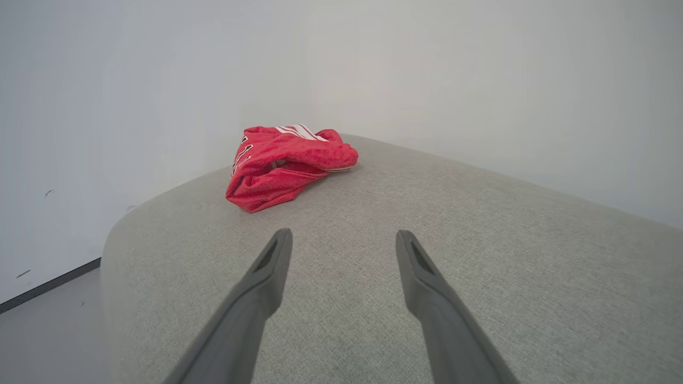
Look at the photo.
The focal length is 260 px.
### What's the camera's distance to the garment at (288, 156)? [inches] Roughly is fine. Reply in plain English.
In camera coordinates, the garment at (288, 156) has a depth of 14 in.

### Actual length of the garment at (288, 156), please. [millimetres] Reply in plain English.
In real life, the garment at (288, 156) is about 169 mm long.

